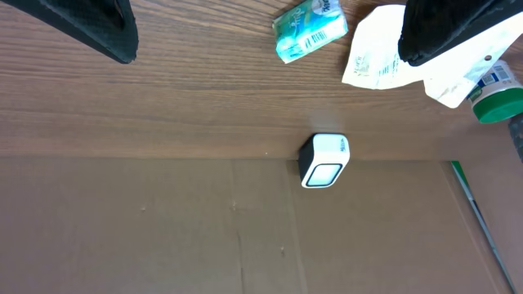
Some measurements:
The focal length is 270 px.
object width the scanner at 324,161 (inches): 4.6
